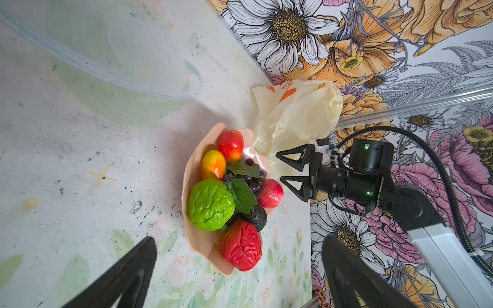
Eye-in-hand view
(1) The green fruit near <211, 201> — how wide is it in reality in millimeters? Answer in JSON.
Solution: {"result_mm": 67}
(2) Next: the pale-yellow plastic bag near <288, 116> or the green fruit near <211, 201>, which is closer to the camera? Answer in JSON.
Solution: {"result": "green fruit"}
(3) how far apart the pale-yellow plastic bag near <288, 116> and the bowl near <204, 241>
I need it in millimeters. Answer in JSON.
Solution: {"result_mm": 324}
